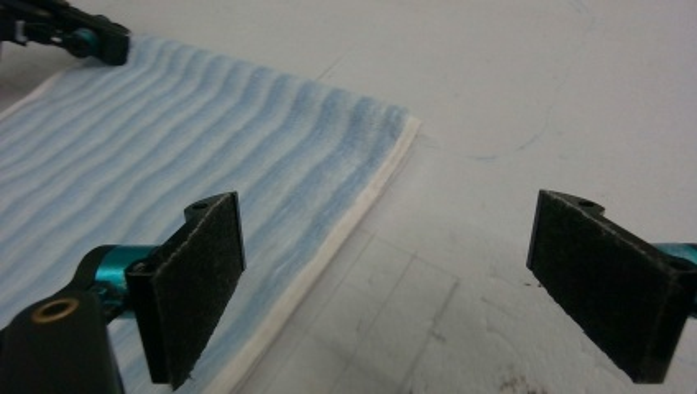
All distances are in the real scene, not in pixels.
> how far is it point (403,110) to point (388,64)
Around 0.054 metres, point to point.
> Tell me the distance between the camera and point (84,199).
Maybe 0.189 metres.
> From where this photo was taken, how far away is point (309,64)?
0.242 metres, roughly.
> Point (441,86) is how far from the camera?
Point (441,86) sits about 0.211 metres away.
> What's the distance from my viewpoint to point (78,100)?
Around 0.249 metres.
